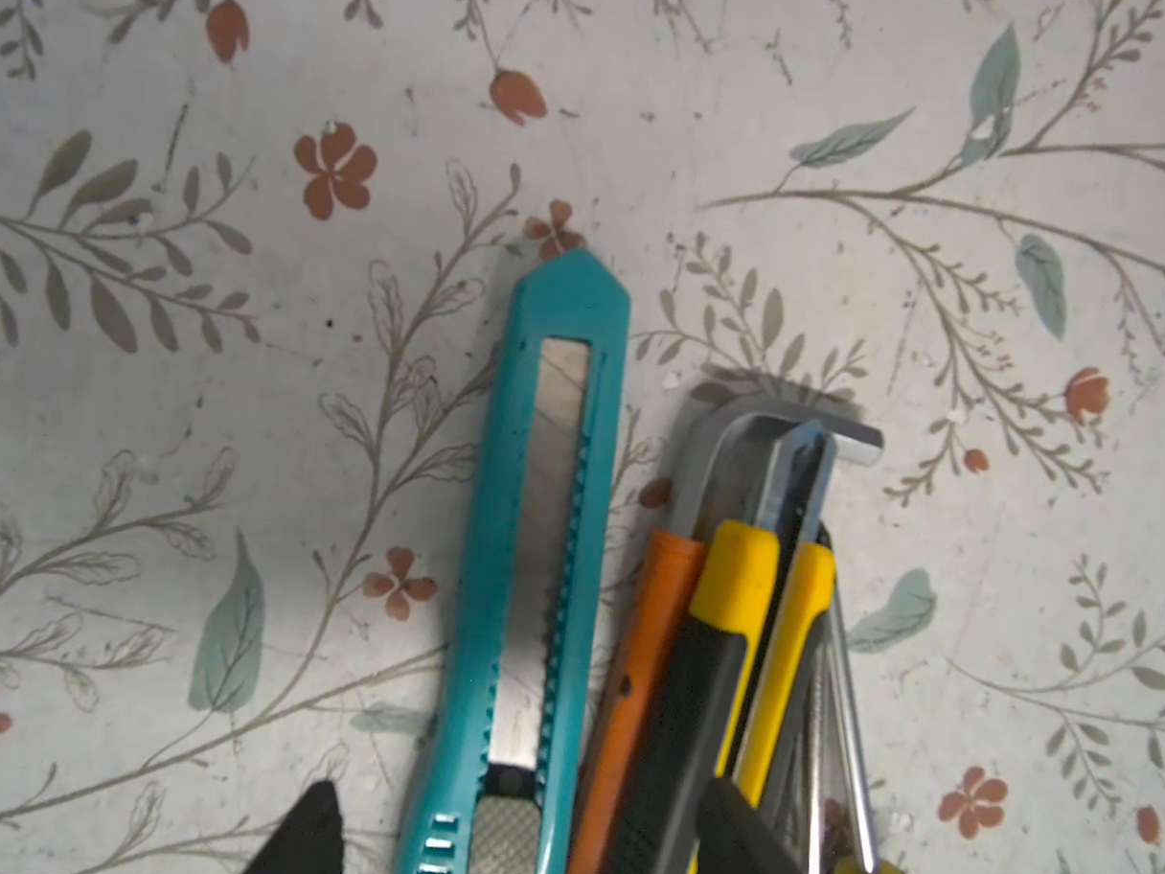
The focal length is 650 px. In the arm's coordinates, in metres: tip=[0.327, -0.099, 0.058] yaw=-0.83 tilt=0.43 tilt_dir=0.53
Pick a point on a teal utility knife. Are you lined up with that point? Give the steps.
Teal utility knife: at (553, 571)
Going straight down, the gripper lands at: (494, 715)
Offset right in the image ≈ 0.014 m
Offset up in the image ≈ 0.025 m
Image right, in the arm's axes = (cos(yaw), sin(yaw)) = (cos(-0.83), sin(-0.83)) = (0.675, -0.738)
Image up, in the arm's axes = (-sin(yaw), cos(yaw)) = (0.738, 0.675)
Move = offset right × image right + offset up × image up = 0.014 × (0.675, -0.738) + 0.025 × (0.738, 0.675) = (0.028, 0.007) m
Target = tip + move = (0.327, -0.099) + (0.028, 0.007) = (0.355, -0.092) m
Distance to move = √(0.028² + 0.007²) = 0.029 m
Lined up (within 0.02 m)? 0.029 ≥ 0.02, so no
